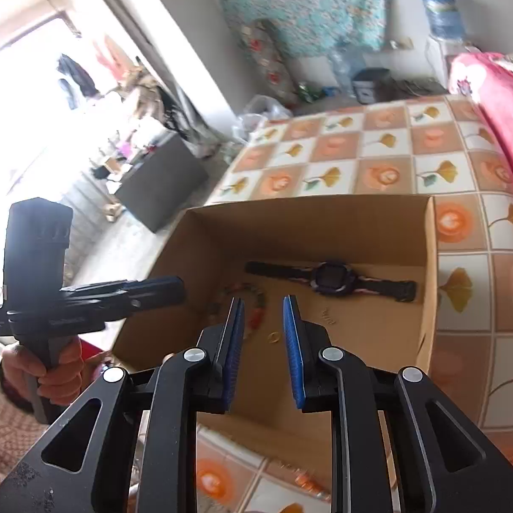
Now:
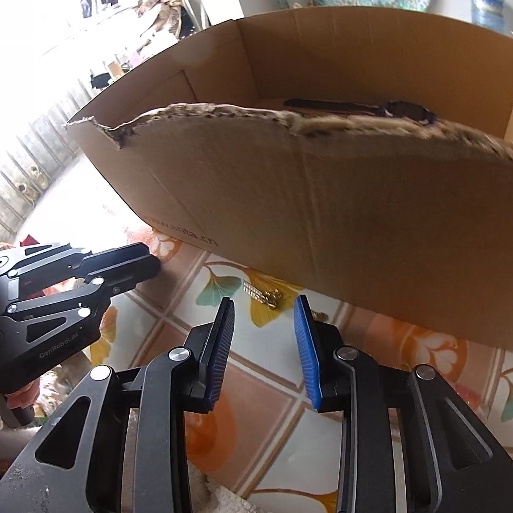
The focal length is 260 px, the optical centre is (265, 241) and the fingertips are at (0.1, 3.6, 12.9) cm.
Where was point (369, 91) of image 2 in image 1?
[306, 251]
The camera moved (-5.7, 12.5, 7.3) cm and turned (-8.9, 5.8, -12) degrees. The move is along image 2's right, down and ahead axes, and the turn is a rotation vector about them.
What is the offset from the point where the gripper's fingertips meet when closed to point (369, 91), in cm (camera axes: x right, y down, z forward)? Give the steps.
Match in image 1: (306, 251)
Lens distortion: too large to triangulate
Estimated depth ≈ 21.9 cm
Right of the camera ≈ 10.8 cm
Down from the camera ≈ -15.5 cm
Offset = (right, down, depth) - fingertips = (10.8, -15.5, 21.9) - (0.1, 3.6, 12.9) = (10.7, -19.1, 9.0) cm
Would the fingertips close on that exact spot? no
